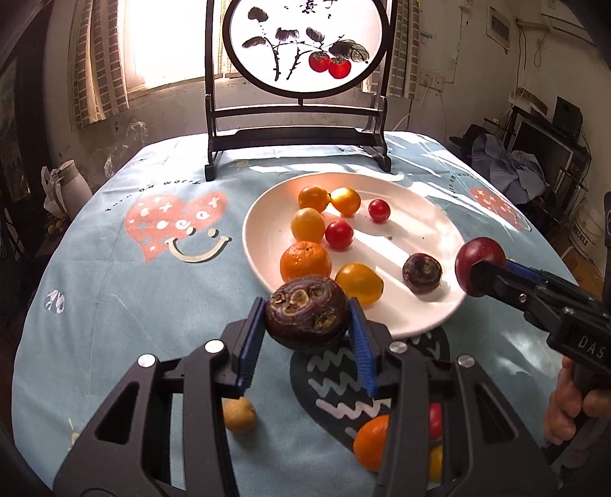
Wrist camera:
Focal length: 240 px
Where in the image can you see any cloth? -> (115, 287)
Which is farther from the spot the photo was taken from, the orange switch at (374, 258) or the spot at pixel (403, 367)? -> I'd need a view that shows the orange switch, and this one doesn't.
